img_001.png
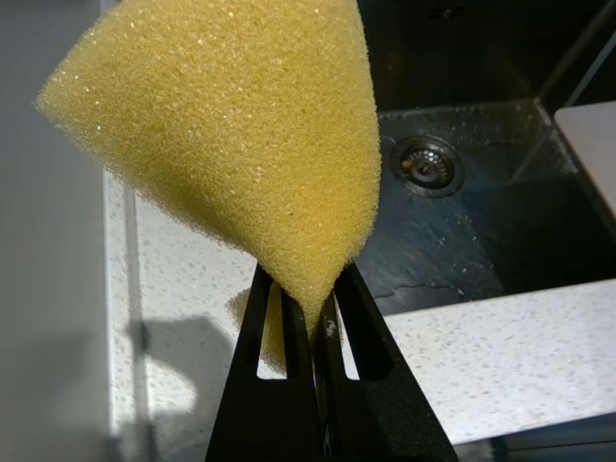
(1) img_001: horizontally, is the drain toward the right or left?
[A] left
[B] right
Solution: B
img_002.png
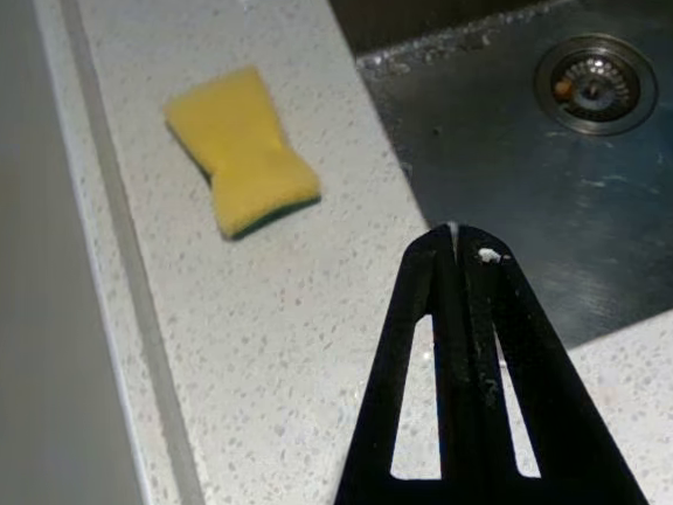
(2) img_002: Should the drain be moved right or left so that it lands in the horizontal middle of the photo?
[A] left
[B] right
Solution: A
